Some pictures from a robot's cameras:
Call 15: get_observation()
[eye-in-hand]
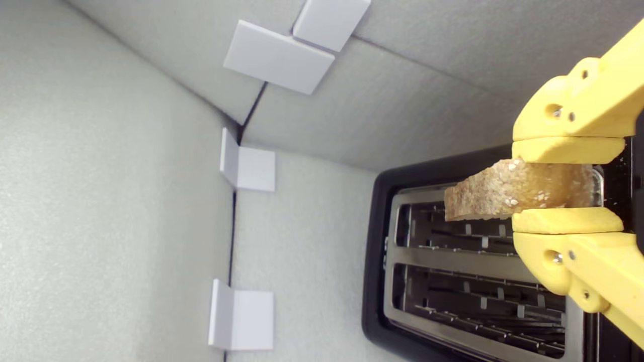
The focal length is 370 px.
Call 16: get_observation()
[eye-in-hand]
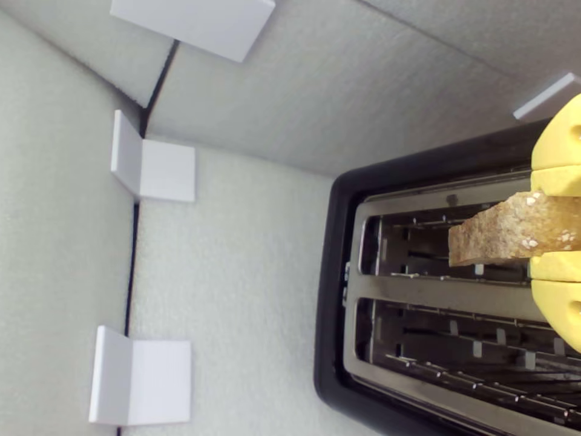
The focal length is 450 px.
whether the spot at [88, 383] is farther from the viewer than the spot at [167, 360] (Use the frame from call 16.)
No
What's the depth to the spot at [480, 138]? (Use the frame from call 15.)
The distance between the lens and the spot at [480, 138] is 24.4 inches.
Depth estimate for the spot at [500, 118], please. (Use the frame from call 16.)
Along the camera's viewing axis, the spot at [500, 118] is 21.3 inches out.
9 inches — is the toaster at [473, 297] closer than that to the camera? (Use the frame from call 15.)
No
